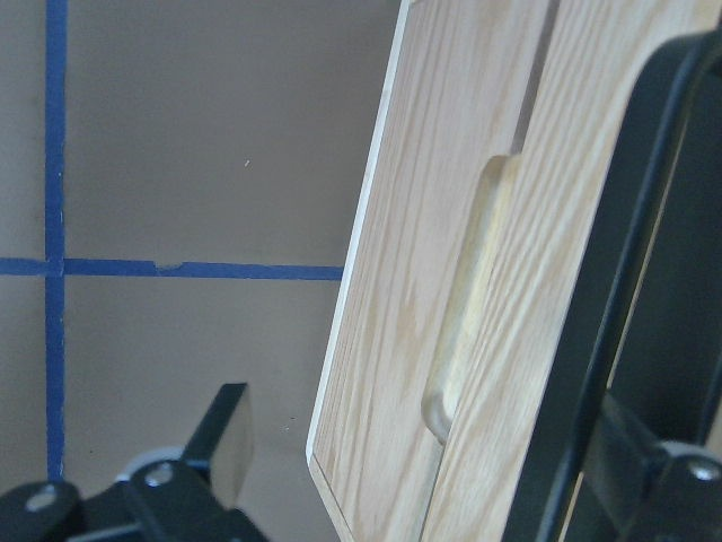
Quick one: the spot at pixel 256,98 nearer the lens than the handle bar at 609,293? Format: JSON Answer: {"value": false}
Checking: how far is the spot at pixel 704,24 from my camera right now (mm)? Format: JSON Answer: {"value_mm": 141}
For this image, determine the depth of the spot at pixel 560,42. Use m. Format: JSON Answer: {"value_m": 0.190}
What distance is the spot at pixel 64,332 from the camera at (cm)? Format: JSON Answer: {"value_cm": 31.8}
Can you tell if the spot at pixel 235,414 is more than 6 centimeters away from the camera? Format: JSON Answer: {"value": true}
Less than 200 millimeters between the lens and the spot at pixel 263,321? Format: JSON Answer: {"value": false}
